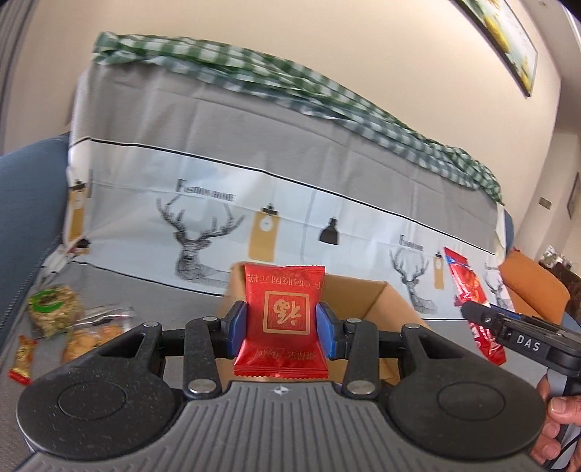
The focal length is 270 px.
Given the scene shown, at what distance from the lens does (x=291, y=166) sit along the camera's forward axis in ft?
2.03

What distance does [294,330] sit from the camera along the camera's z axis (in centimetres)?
14.1

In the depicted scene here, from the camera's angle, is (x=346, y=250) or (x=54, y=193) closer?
(x=54, y=193)

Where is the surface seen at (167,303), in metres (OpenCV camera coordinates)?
(-0.188, 0.098, 0.403)

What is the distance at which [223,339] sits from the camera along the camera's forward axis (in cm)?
9.3

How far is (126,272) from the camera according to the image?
418mm

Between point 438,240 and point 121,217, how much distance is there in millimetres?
939

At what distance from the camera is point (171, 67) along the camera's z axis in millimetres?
443

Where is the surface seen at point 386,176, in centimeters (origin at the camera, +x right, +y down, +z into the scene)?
(29.5, -19.0, 71.6)

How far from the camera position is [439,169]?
0.79m

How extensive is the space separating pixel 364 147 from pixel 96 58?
2.299ft

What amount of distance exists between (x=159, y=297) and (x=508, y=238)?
1.63 meters

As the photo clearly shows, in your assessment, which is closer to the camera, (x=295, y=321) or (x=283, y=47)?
(x=295, y=321)

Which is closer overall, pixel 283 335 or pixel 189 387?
pixel 189 387

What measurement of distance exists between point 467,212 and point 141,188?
3.681 ft

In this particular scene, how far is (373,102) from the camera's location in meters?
0.78

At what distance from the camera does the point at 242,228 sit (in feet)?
1.95

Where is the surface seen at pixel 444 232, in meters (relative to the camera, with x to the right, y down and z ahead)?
(0.578, -0.038, 0.840)

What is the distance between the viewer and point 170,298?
41.6 cm

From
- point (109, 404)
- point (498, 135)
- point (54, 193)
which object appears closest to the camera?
point (109, 404)

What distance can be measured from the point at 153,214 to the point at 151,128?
18.4 centimetres

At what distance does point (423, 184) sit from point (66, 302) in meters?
0.94

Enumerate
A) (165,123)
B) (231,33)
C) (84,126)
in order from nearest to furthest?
(84,126) → (165,123) → (231,33)
